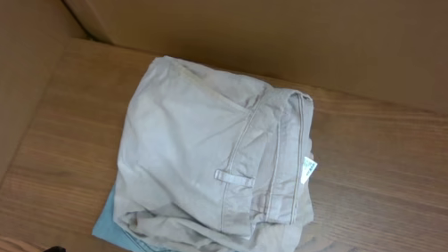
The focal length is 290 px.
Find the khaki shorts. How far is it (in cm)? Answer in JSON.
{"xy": [207, 169], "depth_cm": 40.0}
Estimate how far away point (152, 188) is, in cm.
39.6
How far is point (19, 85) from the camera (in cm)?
46.4
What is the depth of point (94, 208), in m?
0.46
